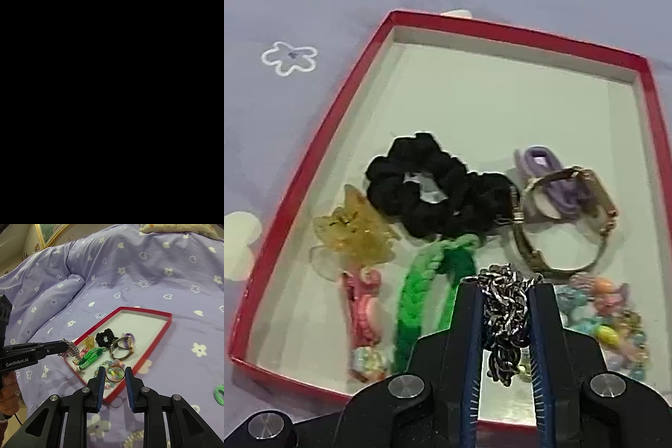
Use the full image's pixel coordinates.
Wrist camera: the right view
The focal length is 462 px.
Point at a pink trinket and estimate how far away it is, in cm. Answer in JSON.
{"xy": [363, 309], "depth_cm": 19.6}
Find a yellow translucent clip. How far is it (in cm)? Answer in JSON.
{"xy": [353, 238], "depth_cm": 21.7}
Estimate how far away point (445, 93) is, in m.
0.324
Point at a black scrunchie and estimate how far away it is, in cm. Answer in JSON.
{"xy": [434, 195], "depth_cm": 26.3}
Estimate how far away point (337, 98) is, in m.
0.269
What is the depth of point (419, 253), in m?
0.231
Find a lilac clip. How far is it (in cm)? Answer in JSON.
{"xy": [542, 169], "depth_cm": 27.7}
